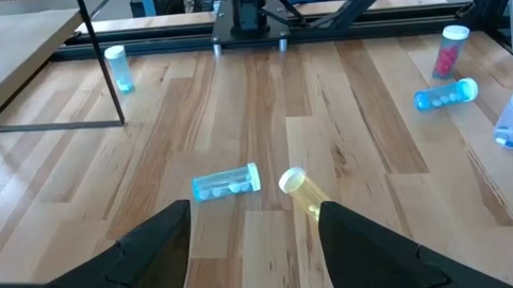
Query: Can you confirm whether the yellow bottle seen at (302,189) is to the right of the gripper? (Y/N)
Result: Y
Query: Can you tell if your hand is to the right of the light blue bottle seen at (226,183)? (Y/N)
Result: Y
